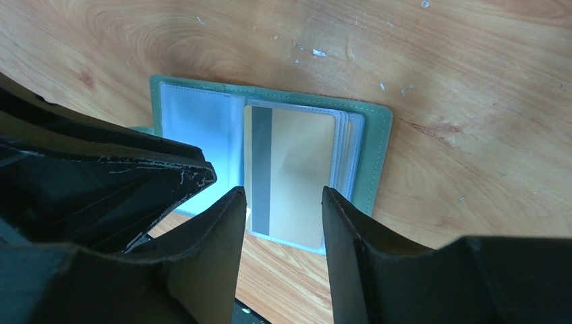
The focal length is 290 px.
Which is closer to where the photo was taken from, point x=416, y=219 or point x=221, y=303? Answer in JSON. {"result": "point x=221, y=303"}
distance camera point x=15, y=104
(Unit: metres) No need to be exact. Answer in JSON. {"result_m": 0.11}
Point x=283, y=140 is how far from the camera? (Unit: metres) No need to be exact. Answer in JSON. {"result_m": 0.17}
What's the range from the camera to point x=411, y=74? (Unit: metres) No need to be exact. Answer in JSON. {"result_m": 0.14}
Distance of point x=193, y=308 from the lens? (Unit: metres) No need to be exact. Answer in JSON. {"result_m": 0.07}
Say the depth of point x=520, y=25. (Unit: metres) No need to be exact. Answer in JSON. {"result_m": 0.12}
